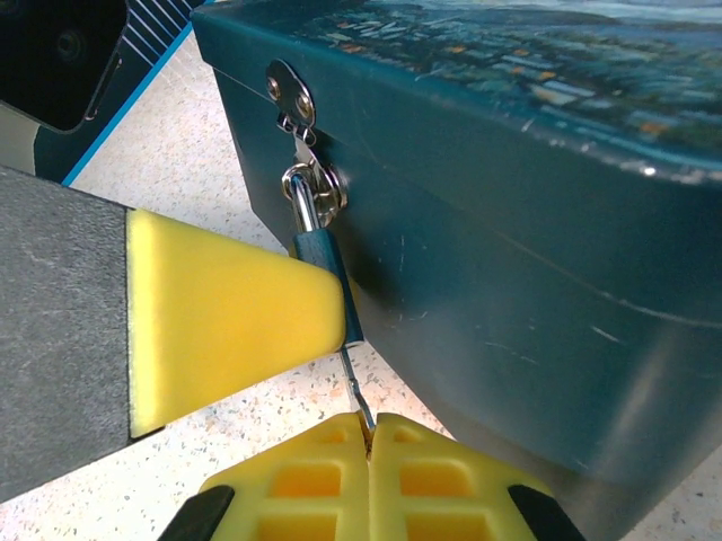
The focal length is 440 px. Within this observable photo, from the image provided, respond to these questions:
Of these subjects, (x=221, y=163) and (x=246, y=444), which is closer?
(x=246, y=444)

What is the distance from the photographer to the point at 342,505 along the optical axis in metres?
0.06

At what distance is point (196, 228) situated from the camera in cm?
7.0

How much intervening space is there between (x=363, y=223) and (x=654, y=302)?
65 mm

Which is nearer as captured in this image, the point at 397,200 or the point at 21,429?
the point at 21,429

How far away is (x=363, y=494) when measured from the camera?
6.2 centimetres

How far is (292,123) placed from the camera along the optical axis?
0.334 feet

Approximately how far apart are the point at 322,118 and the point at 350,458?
65 mm

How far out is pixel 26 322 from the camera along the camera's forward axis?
0.213ft

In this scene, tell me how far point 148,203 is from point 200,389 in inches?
14.79

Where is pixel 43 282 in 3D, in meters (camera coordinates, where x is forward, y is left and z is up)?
(0.065, 0.048, -0.001)

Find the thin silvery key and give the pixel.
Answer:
(353,381)

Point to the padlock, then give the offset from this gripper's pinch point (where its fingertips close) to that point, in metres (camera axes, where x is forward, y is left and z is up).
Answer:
(317, 250), offset (0.000, 0.011, 0.040)

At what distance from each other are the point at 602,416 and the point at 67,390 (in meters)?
0.08

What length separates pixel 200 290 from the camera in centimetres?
6.9

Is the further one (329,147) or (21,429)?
(329,147)

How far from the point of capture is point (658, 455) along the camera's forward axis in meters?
0.06

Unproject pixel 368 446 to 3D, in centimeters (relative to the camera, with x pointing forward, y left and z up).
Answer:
(7.7, -0.1, -3.0)

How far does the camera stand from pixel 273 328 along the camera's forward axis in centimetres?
7.6
